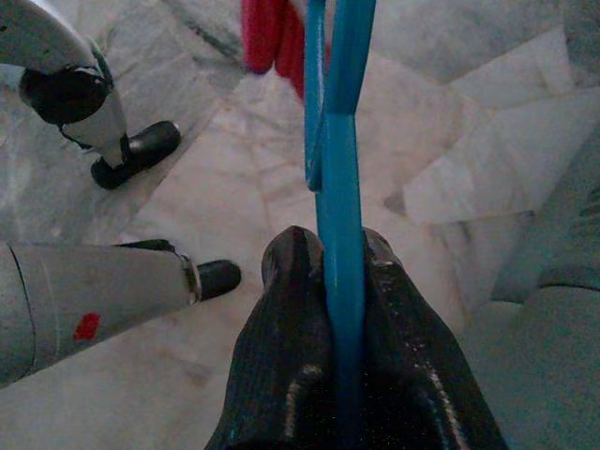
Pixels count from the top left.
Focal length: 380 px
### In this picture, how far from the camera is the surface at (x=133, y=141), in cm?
66.1 centimetres

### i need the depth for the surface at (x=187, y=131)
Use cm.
71.8 centimetres

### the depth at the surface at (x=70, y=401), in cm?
66.7 centimetres

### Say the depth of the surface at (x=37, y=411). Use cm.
66.5 centimetres

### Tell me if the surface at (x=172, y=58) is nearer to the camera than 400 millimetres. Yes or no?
No

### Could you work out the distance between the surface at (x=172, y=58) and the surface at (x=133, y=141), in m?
0.195 metres

